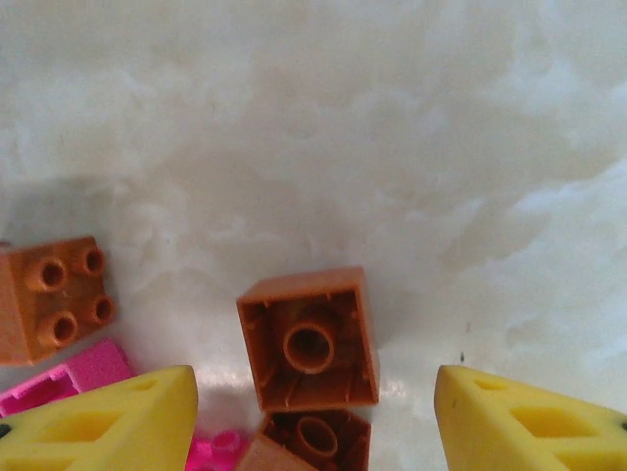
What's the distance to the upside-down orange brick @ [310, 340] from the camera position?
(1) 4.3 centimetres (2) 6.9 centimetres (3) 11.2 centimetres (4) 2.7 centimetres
(3)
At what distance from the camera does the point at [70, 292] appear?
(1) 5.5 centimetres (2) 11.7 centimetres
(2)
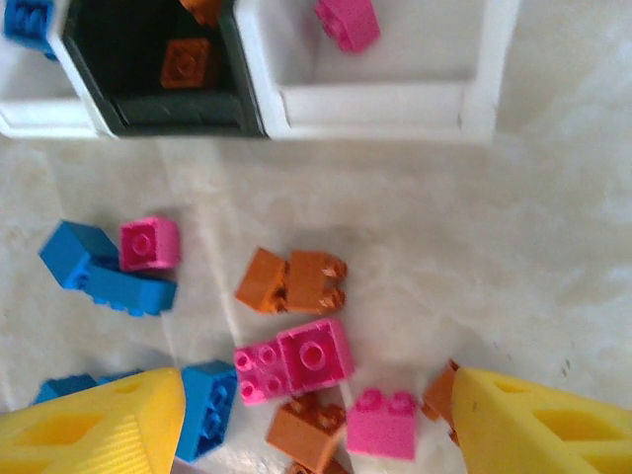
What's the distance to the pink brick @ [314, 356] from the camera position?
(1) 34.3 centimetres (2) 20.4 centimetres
(2)
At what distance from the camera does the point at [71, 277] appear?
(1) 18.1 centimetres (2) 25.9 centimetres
(2)
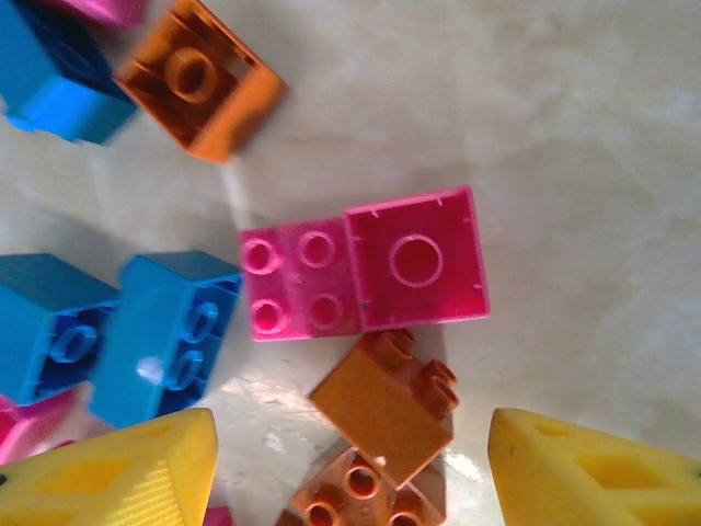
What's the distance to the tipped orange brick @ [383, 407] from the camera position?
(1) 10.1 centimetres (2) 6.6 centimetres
(1)
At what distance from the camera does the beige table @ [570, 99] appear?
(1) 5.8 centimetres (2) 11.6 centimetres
(2)
